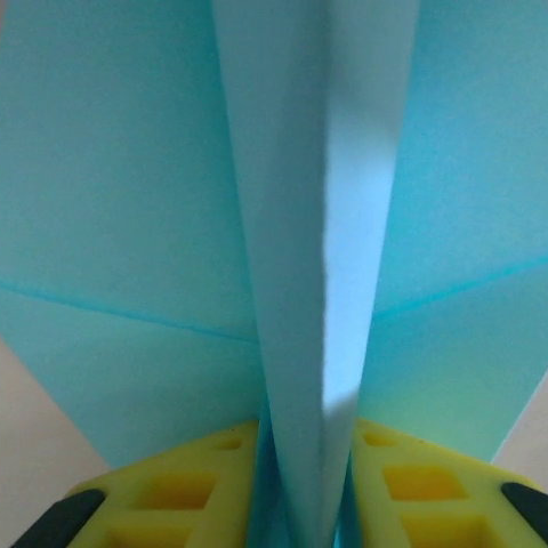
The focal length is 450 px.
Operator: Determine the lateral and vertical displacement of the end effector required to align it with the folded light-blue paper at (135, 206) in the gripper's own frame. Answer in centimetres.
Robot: left: 3.1 cm, up: 4.7 cm
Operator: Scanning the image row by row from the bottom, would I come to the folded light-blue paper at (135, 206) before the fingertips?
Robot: no
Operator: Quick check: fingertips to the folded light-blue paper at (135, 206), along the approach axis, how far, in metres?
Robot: about 0.012 m
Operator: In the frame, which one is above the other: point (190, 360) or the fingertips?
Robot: point (190, 360)
